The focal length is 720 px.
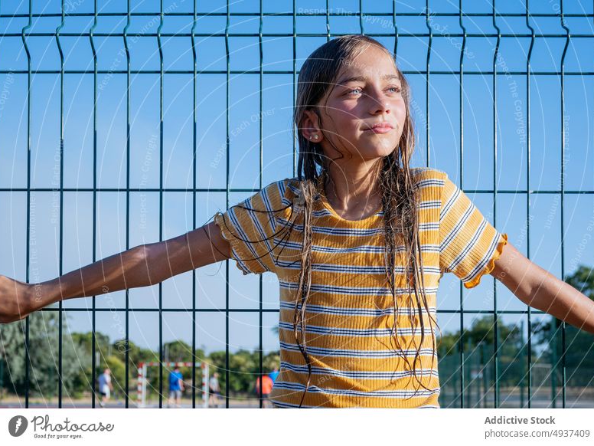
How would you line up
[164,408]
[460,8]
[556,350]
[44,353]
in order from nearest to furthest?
[164,408] < [460,8] < [556,350] < [44,353]

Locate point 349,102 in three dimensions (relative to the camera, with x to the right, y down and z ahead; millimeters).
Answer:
(171, -393, 2343)

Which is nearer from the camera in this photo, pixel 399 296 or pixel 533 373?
pixel 399 296

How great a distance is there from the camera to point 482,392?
1458cm

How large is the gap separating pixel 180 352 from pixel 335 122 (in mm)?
23532

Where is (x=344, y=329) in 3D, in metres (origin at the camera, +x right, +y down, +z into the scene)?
(0.15, 0.33, 2.26)

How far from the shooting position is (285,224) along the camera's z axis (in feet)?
7.93

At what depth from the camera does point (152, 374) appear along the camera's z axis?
28.3 meters

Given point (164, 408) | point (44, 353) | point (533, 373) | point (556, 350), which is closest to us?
point (164, 408)

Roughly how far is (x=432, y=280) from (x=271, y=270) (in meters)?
0.57

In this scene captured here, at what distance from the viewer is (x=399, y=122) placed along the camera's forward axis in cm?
237

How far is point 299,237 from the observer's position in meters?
2.37

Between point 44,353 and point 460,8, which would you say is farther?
point 44,353

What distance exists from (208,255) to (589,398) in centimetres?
2243

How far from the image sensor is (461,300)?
3.54 meters

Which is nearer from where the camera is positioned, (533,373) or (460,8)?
(460,8)

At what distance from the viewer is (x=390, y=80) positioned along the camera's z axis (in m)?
2.37

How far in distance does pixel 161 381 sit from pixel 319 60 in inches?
71.6

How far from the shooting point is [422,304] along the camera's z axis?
2319mm

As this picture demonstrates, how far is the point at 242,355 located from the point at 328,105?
57.4 feet

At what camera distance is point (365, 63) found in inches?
93.0

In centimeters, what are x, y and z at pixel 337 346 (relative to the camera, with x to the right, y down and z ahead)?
(13, 39, 225)

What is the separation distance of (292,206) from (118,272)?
0.66 m
